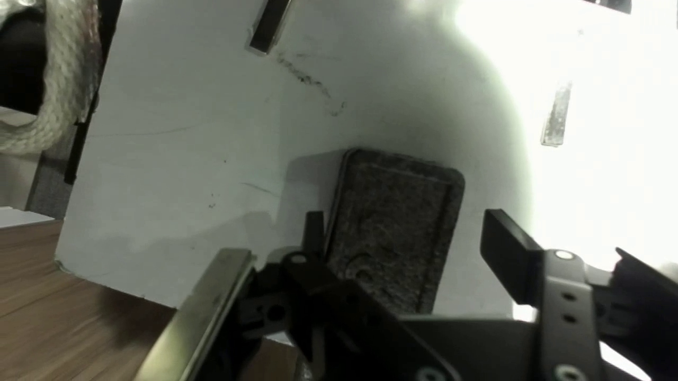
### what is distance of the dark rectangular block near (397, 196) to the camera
Somewhere near 158 mm.

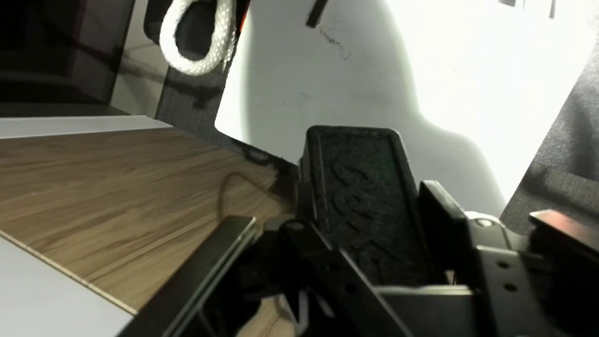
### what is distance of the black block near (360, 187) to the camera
Somewhere near 164 mm.

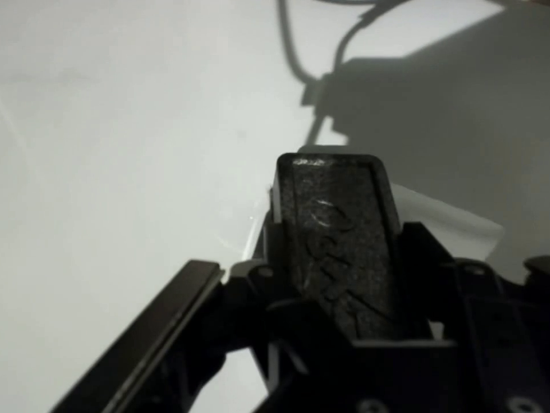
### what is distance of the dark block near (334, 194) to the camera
Somewhere near 178 mm.

